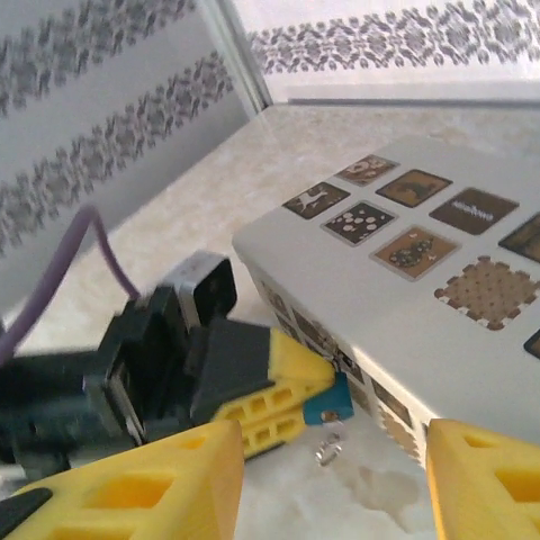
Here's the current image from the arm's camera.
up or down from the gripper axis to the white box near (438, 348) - down
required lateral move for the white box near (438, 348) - right
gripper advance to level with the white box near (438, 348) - 9.7 centimeters
